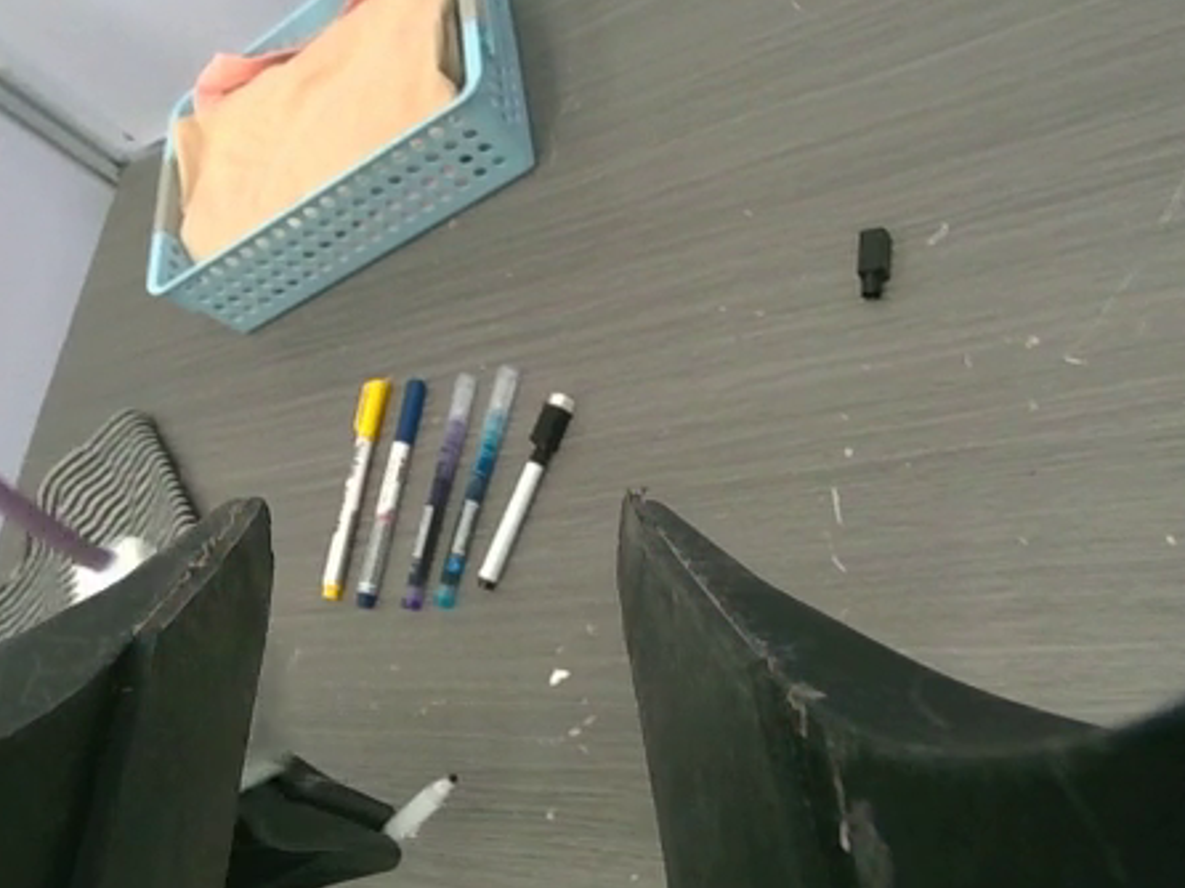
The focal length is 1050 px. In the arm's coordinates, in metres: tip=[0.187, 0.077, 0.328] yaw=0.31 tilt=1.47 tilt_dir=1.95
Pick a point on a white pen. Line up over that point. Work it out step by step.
White pen: pixel (556, 416)
Spot straight below the gripper: (978, 840)
Gap right in the picture ≈ -0.152 m
Gap up in the picture ≈ 0.227 m
Picture right, in the arm's axes = (cos(yaw), sin(yaw)) = (cos(0.31), sin(0.31)) = (0.952, 0.305)
Picture up, in the arm's axes = (-sin(yaw), cos(yaw)) = (-0.305, 0.952)
Move = gap right · picture right + gap up · picture up = -0.152 · (0.952, 0.305) + 0.227 · (-0.305, 0.952) = (-0.214, 0.170) m
New position = tip + move = (0.187, 0.077) + (-0.214, 0.170) = (-0.027, 0.247) m
Length of the move = √((-0.214)² + 0.170²) = 0.273 m
Already lined up (within 0.02 m)? 0.273 ≥ 0.02, so no
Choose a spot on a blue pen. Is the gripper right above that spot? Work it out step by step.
Blue pen: pixel (503, 392)
Spot straight below the gripper: (978, 840)
Gap right in the picture ≈ -0.188 m
Gap up in the picture ≈ 0.259 m
Picture right, in the arm's axes = (cos(yaw), sin(yaw)) = (cos(0.31), sin(0.31)) = (0.952, 0.305)
Picture up, in the arm's axes = (-sin(yaw), cos(yaw)) = (-0.305, 0.952)
Move = gap right · picture right + gap up · picture up = -0.188 · (0.952, 0.305) + 0.259 · (-0.305, 0.952) = (-0.258, 0.189) m
New position = tip + move = (0.187, 0.077) + (-0.258, 0.189) = (-0.071, 0.266) m
Length of the move = √((-0.258)² + 0.189²) = 0.320 m
Lined up (within 0.02 m)? 0.320 ≥ 0.02, so no
